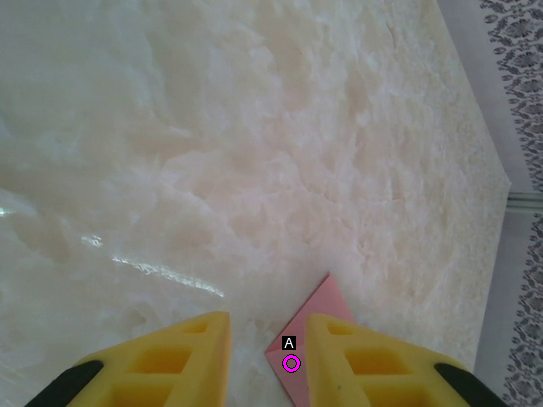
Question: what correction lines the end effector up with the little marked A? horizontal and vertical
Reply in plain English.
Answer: Needs 1.9 centimeters right and 16.7 centimeters down to point at the little marked A.

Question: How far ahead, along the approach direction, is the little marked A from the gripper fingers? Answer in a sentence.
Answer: I'd say 12.3 centimeters.

